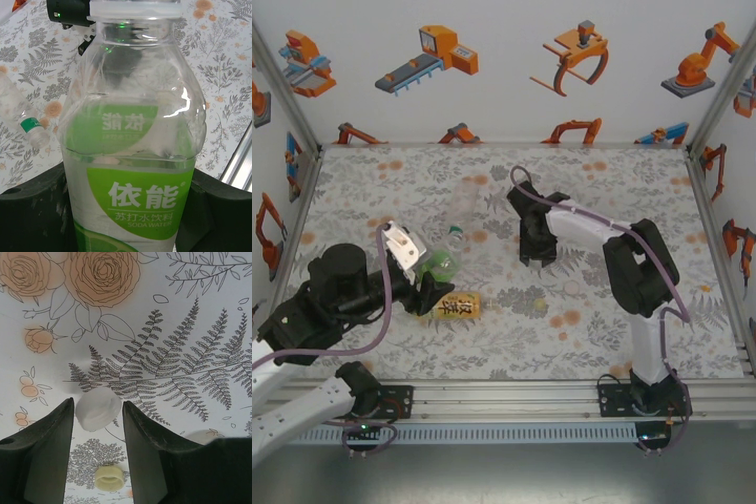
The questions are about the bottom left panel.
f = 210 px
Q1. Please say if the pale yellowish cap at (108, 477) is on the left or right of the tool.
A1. right

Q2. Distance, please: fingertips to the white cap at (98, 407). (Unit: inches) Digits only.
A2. 0.2

